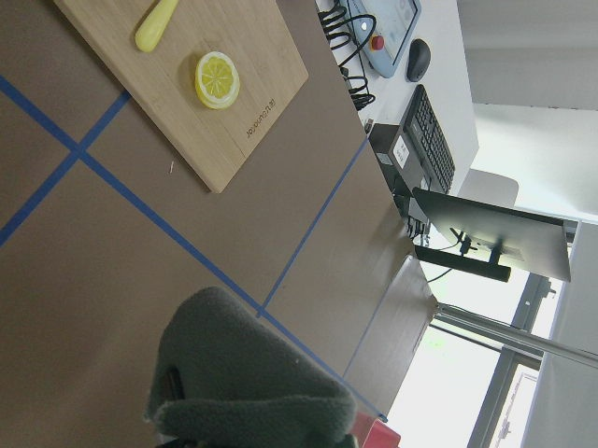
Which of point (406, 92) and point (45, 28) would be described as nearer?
point (45, 28)

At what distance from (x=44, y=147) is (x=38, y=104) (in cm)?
3.9

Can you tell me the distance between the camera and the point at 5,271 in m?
0.409

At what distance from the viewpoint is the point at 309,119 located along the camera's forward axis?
707 millimetres

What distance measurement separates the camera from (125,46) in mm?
433

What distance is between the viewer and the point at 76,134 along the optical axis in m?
0.431

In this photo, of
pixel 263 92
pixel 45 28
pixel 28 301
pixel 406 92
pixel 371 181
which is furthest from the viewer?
pixel 406 92

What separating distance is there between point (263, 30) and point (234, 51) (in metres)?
0.060

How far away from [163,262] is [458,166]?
4.323 ft

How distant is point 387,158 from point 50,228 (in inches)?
30.61

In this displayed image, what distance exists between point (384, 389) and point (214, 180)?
933 mm

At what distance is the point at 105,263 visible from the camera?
48.6cm

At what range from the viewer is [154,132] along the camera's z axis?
1.631ft

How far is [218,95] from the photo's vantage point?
51.2cm

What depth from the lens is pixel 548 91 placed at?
2.110 meters

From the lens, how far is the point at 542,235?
916 mm

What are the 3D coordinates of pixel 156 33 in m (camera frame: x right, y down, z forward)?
(-0.147, -0.200, 0.447)

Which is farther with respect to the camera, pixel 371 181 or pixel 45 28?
pixel 371 181

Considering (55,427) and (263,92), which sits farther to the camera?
(263,92)

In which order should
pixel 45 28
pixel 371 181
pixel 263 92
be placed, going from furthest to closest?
pixel 371 181 → pixel 263 92 → pixel 45 28

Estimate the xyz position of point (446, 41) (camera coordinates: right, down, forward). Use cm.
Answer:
(42.9, -54.3, 127.2)

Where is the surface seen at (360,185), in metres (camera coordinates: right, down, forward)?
(0.123, -0.084, 0.880)

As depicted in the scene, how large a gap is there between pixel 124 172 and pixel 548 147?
244.4 cm
